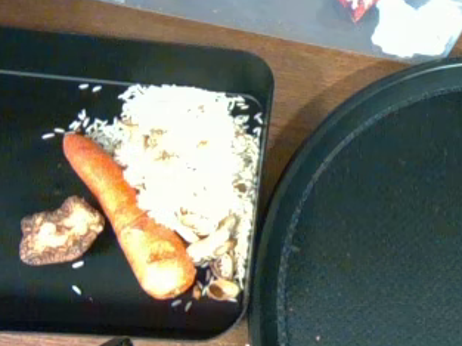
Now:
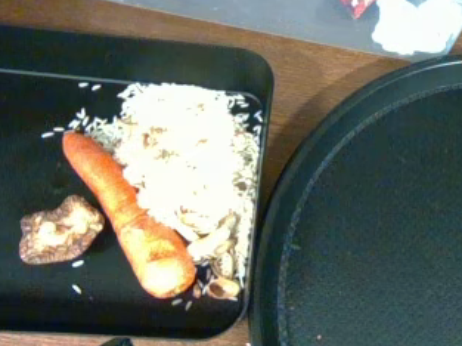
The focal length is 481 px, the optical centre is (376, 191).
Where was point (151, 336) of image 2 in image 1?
[150, 337]
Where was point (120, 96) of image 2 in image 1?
[120, 98]
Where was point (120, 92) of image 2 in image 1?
[120, 93]
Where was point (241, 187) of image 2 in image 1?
[241, 188]
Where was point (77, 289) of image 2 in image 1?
[77, 289]
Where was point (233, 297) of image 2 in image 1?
[233, 299]
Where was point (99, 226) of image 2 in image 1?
[99, 228]
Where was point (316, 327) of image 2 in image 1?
[315, 328]
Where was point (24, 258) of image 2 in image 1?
[24, 258]
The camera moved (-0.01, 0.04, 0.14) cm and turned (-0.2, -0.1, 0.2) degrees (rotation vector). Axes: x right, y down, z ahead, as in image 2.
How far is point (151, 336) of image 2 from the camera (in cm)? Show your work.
In image 1: (150, 337)
Lens distortion: small
With the camera's turn undone = (150, 337) rotated by (0.2, 0.1, -0.2) degrees = (152, 336)
Disparity in x = 152 - 151 = 1 px, too small to triangulate
Depth ≈ 26.5 cm
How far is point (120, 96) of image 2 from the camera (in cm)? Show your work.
In image 1: (120, 98)
Lens distortion: small
With the camera's turn undone = (120, 98) rotated by (0.2, 0.1, -0.2) degrees = (121, 97)
Disparity in x = 121 - 120 = 1 px, too small to triangulate
Depth ≈ 32.8 cm
